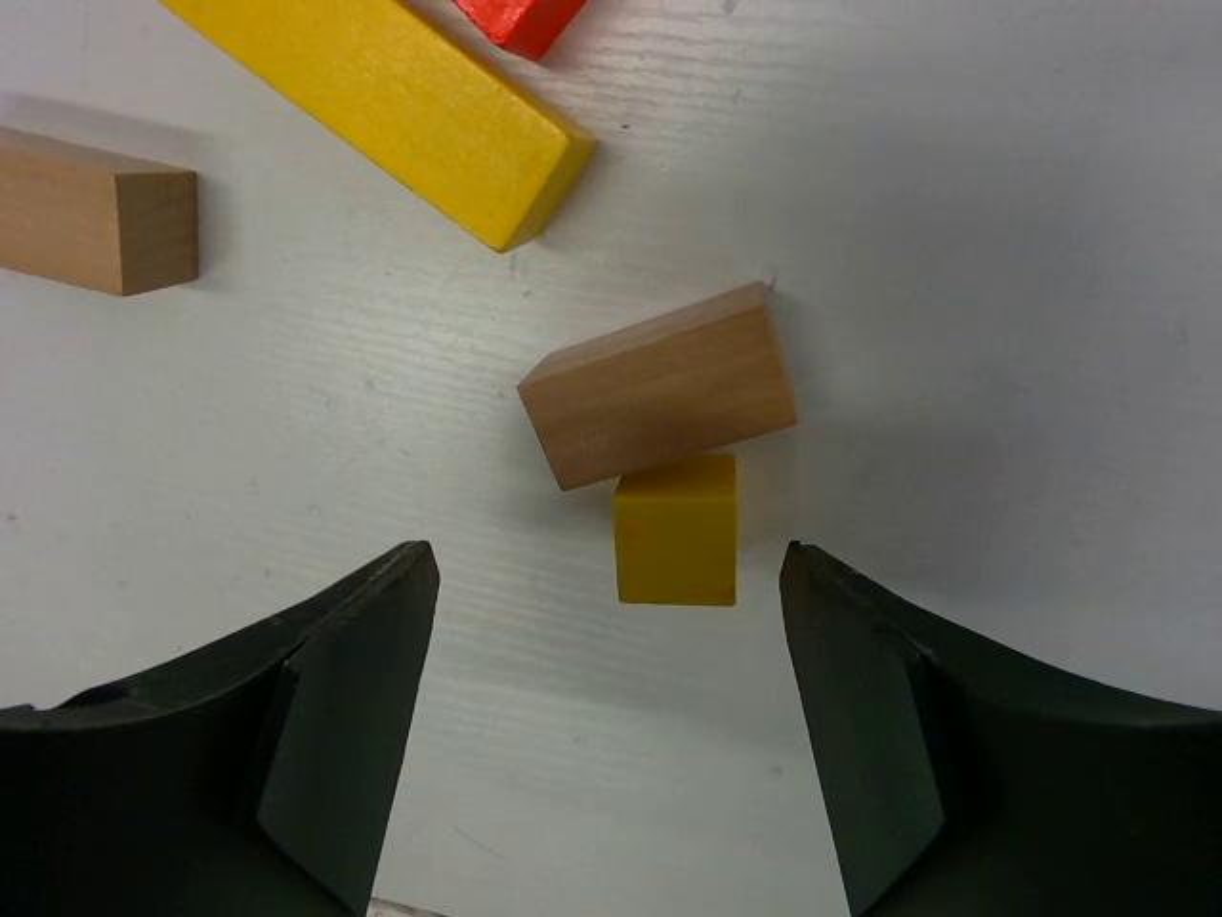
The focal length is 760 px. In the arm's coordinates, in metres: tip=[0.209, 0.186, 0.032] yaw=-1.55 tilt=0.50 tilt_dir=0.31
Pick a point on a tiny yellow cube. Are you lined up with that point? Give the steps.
Tiny yellow cube: at (676, 507)
Going straight down, the gripper lands at: (610, 544)
Offset right in the image: about 0.013 m
Offset up in the image: about 0.009 m
Image right, in the arm's axes = (cos(yaw), sin(yaw)) = (cos(-1.55), sin(-1.55)) = (0.021, -1.000)
Image up, in the arm's axes = (-sin(yaw), cos(yaw)) = (1.000, 0.021)
Move = offset right * image right + offset up * image up = 0.013 * (0.021, -1.000) + 0.009 * (1.000, 0.021) = (0.009, -0.013) m
Goal = tip + move = (0.209, 0.186) + (0.009, -0.013) = (0.218, 0.173) m
Length of the move = sqrt(0.009^2 + (-0.013)^2) = 0.016 m
Lined up (within 0.02 m)? 0.016 < 0.02, so yes
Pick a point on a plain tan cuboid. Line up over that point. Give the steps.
Plain tan cuboid: at (104, 220)
Going straight down, the gripper lands at: (610, 544)
Offset right in the image: about -0.102 m
Offset up in the image: about 0.064 m
Image right, in the arm's axes = (cos(yaw), sin(yaw)) = (cos(-1.55), sin(-1.55)) = (0.021, -1.000)
Image up, in the arm's axes = (-sin(yaw), cos(yaw)) = (1.000, 0.021)
Move = offset right * image right + offset up * image up = -0.102 * (0.021, -1.000) + 0.064 * (1.000, 0.021) = (0.062, 0.103) m
Goal = tip + move = (0.209, 0.186) + (0.062, 0.103) = (0.271, 0.289) m
Length of the move = sqrt(0.062^2 + 0.103^2) = 0.120 m
Lined up already (within 0.02 m)? 0.120 >= 0.02, so no
